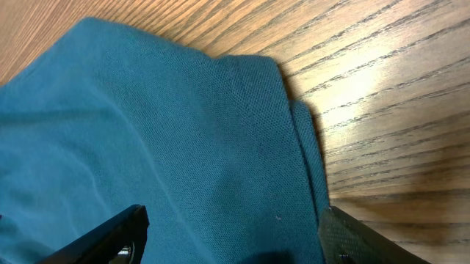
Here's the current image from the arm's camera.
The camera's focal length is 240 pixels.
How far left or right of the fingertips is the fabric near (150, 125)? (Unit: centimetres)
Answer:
Left by 5.2 centimetres
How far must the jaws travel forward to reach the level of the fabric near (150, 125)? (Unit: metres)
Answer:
Roughly 0.066 metres
